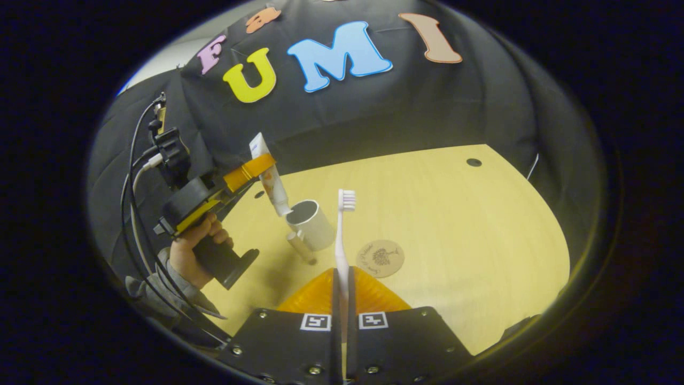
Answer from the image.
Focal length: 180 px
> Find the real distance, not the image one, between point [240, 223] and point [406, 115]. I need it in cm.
About 75.0 cm
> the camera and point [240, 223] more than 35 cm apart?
Yes
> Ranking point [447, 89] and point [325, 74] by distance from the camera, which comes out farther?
Point [325, 74]
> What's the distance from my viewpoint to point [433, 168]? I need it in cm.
About 51.2 cm
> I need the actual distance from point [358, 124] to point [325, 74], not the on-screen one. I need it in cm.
About 26.3 cm
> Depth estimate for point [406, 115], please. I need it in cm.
About 50.8 cm
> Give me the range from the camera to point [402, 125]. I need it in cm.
About 53.8 cm
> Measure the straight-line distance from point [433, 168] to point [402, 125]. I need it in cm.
About 20.3 cm
